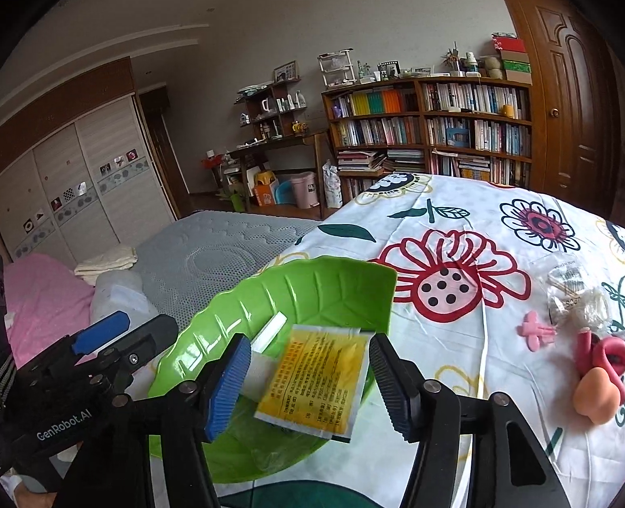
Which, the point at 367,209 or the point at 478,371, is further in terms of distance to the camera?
the point at 367,209

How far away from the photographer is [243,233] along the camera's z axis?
129.7 centimetres

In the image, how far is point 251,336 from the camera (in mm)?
234

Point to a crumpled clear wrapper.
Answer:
[577,299]

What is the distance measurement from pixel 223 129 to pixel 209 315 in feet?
11.34

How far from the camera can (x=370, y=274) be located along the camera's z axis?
0.22 metres

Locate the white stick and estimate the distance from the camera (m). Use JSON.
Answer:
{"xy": [271, 332], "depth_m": 0.224}

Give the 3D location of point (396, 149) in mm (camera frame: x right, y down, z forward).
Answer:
(636, -804, 1714)

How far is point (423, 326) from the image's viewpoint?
0.20 m

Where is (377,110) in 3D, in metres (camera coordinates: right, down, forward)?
(0.501, -1.128, 1.665)

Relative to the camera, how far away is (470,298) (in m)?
0.21

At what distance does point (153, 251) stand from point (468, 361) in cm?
178.6

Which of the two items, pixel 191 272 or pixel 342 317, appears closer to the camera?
pixel 342 317

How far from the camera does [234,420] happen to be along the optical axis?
0.16m

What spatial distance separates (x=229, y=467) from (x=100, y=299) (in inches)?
34.98

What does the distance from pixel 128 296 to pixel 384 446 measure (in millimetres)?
959

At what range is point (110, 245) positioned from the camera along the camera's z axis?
233.1 centimetres

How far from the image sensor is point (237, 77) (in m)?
2.36

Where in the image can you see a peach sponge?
(596,396)

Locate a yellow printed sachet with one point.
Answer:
(318, 382)

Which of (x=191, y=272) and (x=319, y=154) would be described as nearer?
(x=191, y=272)
